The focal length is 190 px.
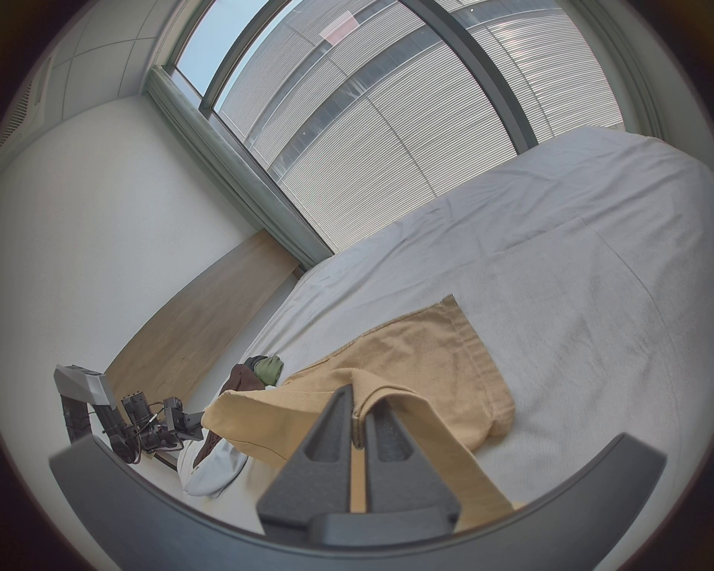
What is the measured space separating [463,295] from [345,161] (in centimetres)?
108.3

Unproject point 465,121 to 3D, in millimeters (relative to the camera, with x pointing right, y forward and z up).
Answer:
(562, 717, 843)

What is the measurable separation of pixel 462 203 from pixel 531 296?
51.4 centimetres

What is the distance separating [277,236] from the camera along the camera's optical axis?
130.2 centimetres

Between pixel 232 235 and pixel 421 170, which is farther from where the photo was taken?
pixel 232 235

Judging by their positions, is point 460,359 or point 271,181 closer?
point 460,359

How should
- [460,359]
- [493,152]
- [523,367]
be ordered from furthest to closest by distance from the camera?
1. [493,152]
2. [460,359]
3. [523,367]

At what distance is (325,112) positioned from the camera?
34.51 inches

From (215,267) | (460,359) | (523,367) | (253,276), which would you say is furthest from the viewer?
(253,276)

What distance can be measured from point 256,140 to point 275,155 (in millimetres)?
202

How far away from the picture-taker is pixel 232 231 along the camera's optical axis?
119.5 cm

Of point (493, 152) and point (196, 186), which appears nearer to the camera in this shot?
point (493, 152)

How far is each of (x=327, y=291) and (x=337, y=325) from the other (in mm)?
283

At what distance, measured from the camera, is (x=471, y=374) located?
198mm

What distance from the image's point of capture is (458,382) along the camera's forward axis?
200 millimetres

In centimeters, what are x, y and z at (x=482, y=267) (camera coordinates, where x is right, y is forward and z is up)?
(23.8, 32.5, 3.5)

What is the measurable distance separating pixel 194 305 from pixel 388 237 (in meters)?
1.046

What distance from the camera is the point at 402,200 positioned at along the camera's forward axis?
3.567ft

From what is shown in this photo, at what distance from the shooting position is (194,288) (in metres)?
0.851

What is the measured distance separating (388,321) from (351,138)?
1079 mm

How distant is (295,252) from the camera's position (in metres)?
1.362

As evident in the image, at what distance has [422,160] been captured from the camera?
3.019ft

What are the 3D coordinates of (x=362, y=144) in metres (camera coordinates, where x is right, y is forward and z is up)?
(0.031, 0.951, 0.808)
